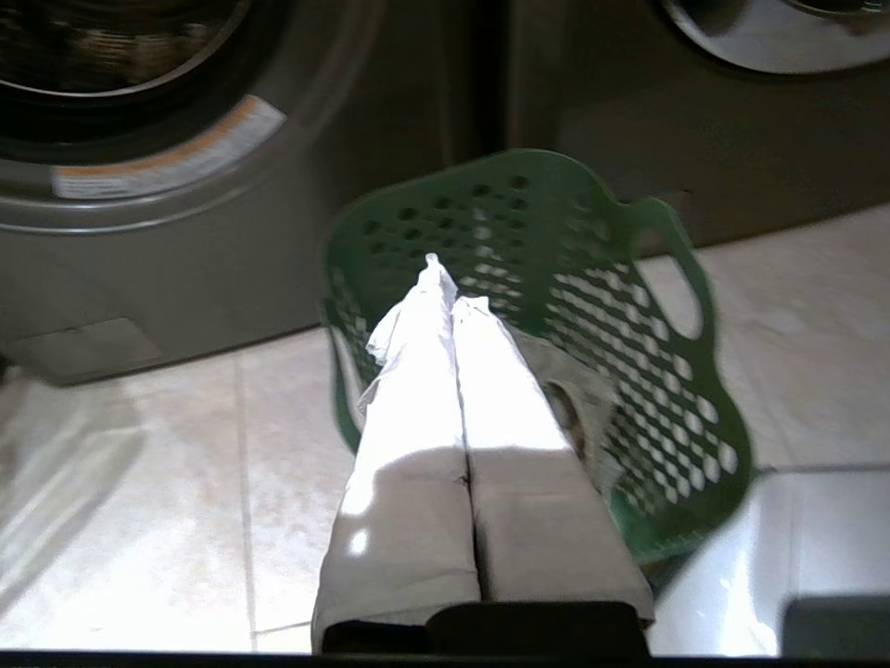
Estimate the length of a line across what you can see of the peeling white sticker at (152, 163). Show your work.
True size ≈ 24.7 cm
Edge pixels: (60, 197), (284, 115)
Size in pixels = √((284 - 60)² + (197 - 115)²) = 239 px
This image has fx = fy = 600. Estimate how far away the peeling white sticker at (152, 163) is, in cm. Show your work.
Distance = focal length × true size / size in pixels = 600 × 24.7 / 239 = 62.0 cm
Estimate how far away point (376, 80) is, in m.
0.577
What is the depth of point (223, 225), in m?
0.672
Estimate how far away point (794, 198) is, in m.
0.790
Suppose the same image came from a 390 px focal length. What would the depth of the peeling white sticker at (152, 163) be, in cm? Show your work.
Distance = focal length × true size / size in pixels = 390 × 24.7 / 239 = 40.3 cm
